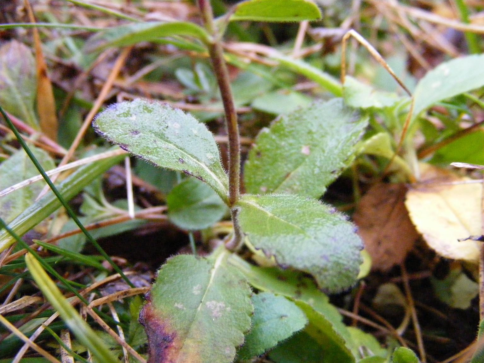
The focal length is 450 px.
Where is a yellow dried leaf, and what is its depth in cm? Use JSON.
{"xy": [446, 212], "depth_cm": 8.4}
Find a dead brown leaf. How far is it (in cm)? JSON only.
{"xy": [385, 224], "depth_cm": 9.2}
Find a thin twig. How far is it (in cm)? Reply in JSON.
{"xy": [93, 110], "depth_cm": 10.1}
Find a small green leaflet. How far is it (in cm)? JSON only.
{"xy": [165, 139], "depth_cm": 7.1}
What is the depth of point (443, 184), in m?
0.088
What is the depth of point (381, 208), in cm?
9.4
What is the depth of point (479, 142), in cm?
9.2
